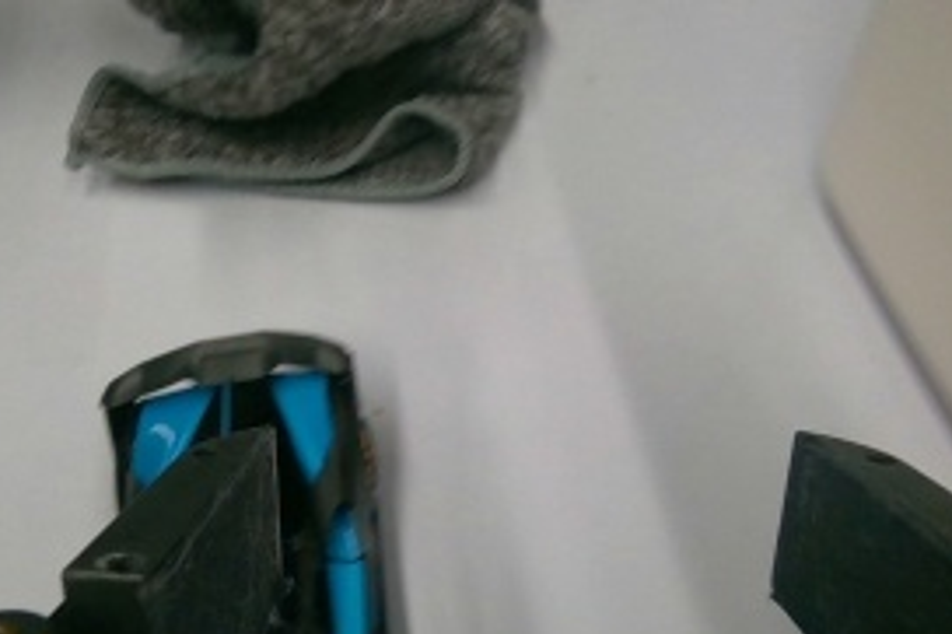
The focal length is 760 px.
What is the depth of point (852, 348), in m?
0.228
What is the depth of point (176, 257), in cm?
26.7
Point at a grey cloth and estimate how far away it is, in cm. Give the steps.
Pixel: (365, 106)
Endpoints: (85, 99), (519, 99)
Apparent size = 519 - 85 = 434 px
Actual size ~ 15.9 cm
Depth = focal length * actual size / apparent size = 760 * 15.9 / 434 = 27.8 cm
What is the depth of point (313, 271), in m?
0.259
